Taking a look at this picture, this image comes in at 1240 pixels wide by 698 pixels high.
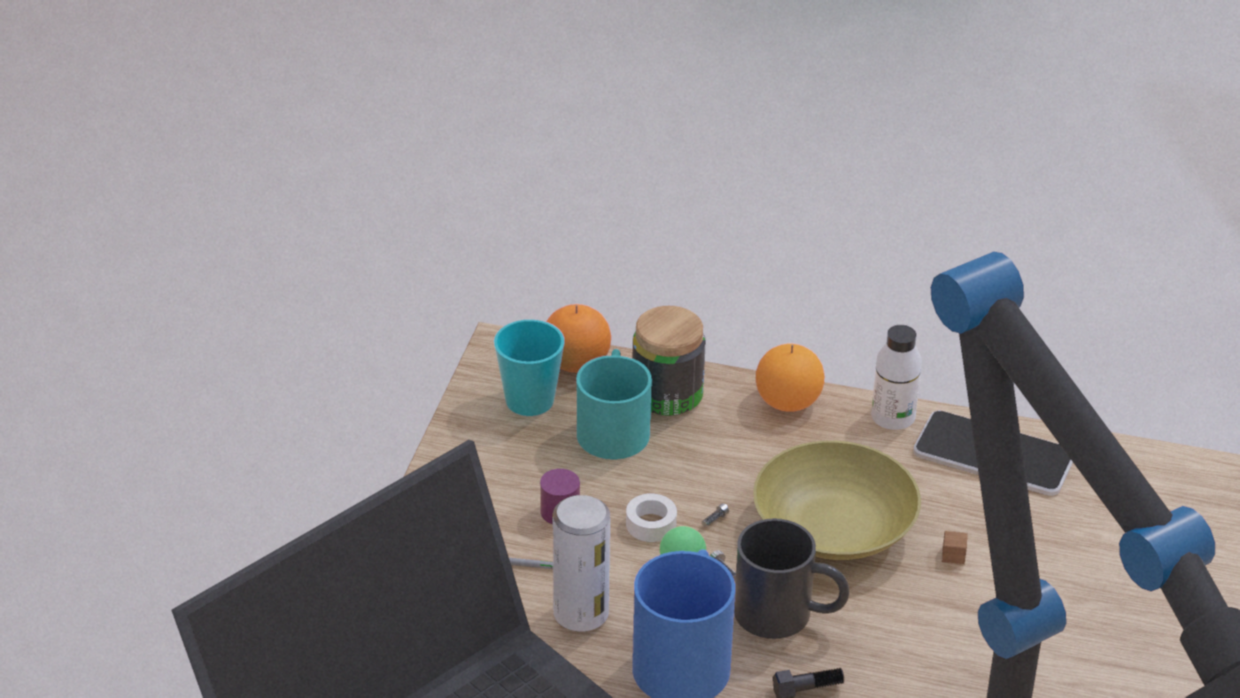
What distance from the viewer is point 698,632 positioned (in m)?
2.280

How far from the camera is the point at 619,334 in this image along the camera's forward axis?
4.067 metres

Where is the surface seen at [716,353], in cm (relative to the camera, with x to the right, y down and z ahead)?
(15.2, 0.8, 403.2)

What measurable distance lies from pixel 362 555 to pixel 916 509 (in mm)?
569

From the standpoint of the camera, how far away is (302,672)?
2238 millimetres

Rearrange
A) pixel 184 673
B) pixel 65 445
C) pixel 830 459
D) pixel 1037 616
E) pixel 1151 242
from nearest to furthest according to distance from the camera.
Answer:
pixel 1037 616 < pixel 830 459 < pixel 184 673 < pixel 65 445 < pixel 1151 242

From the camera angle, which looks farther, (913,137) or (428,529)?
(913,137)

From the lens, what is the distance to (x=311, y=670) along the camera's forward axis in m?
2.244

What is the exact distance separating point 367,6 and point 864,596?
2.633 m

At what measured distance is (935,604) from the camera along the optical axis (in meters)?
2.444

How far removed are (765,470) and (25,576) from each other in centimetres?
149.0

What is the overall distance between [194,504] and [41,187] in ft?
2.868

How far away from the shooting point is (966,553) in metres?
2.500

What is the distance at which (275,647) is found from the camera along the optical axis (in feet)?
7.271

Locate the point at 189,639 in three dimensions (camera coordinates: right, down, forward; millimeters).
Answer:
(-365, 246, 2160)

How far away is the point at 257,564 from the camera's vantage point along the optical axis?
7.193 ft

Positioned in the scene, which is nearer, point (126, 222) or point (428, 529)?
point (428, 529)
